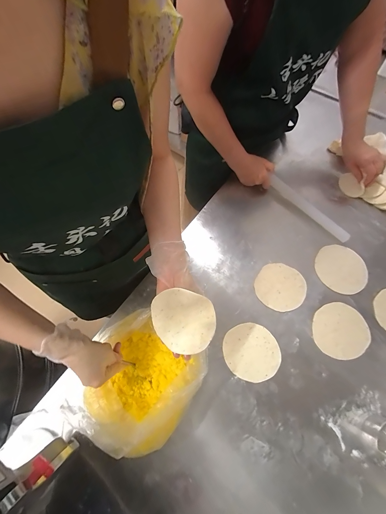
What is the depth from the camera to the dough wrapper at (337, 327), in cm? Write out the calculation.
Edge pixels: (312, 331), (370, 331)
Actual span across the line of sight ≈ 13.6 cm
Span in pixels = 370 − 312 = 58 px
Focal length ≈ 230 px
Depth = focal length × actual span / span in pixels = 230 × 13.6 / 58 = 53.9 cm
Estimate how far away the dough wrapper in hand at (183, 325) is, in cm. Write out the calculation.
Edge pixels: (183, 288), (183, 355)
Actual span across the line of sight ≈ 12.0 cm
Span in pixels = 355 − 288 = 67 px
Depth = focal length × actual span / span in pixels = 230 × 12.0 / 67 = 41.2 cm
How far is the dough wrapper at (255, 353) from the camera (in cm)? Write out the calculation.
Edge pixels: (251, 322), (251, 382)
Actual span across the line of sight ≈ 13.8 cm
Span in pixels = 382 − 322 = 60 px
Depth = focal length × actual span / span in pixels = 230 × 13.8 / 60 = 52.9 cm
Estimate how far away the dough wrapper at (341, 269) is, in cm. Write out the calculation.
Edge pixels: (314, 270), (367, 270)
Actual span across the line of sight ≈ 13.6 cm
Span in pixels = 367 − 314 = 53 px
Depth = focal length × actual span / span in pixels = 230 × 13.6 / 53 = 59.0 cm
